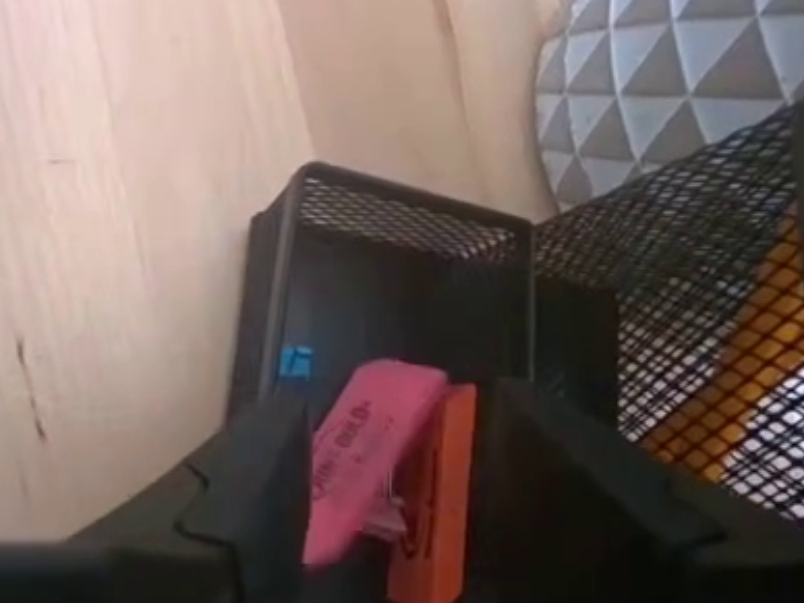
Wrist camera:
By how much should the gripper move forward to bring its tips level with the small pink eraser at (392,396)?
Looks like 0.036 meters.

